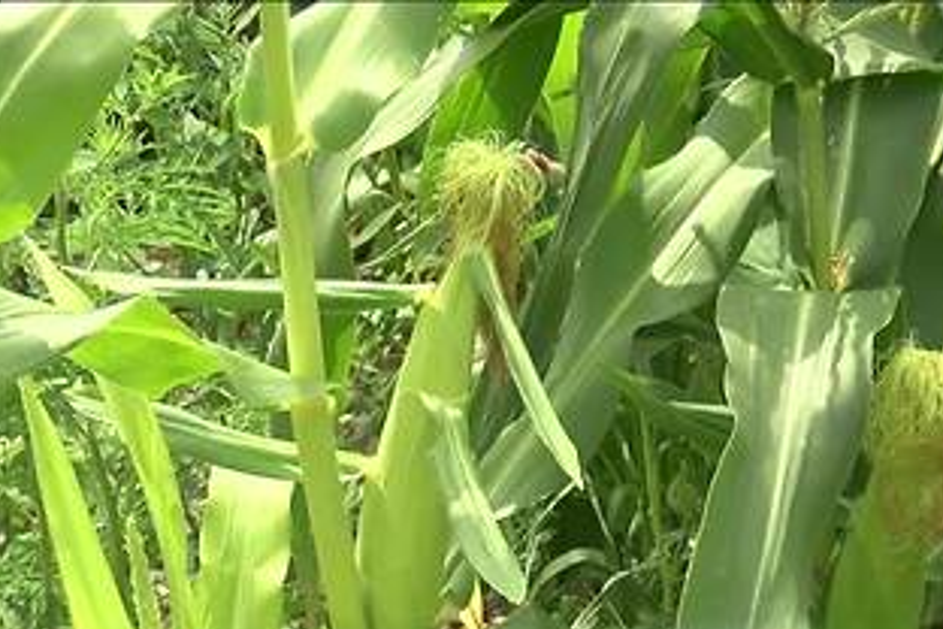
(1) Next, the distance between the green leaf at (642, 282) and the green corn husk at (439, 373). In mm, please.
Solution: 139 millimetres.
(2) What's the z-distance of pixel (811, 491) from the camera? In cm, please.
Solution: 196.4 centimetres.
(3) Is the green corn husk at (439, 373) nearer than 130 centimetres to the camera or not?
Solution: No.
